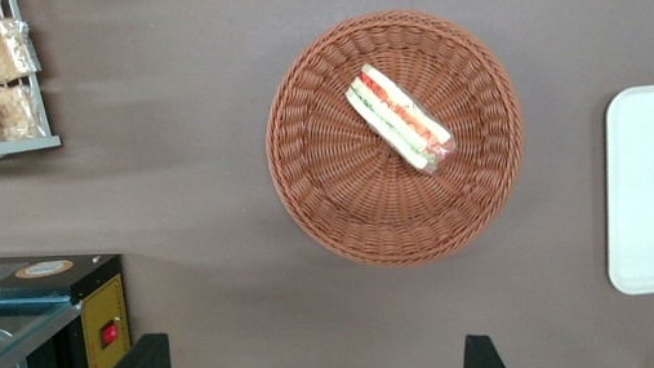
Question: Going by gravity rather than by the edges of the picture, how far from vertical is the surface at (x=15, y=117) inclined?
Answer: roughly 78 degrees

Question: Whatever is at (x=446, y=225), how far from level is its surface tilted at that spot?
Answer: roughly 50 degrees

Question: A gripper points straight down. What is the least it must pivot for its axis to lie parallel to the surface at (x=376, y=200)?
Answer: roughly 87 degrees

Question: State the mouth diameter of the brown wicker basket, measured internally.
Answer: roughly 27.5 cm

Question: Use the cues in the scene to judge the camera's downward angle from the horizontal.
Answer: roughly 79 degrees

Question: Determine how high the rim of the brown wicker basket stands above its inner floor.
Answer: roughly 4.8 cm

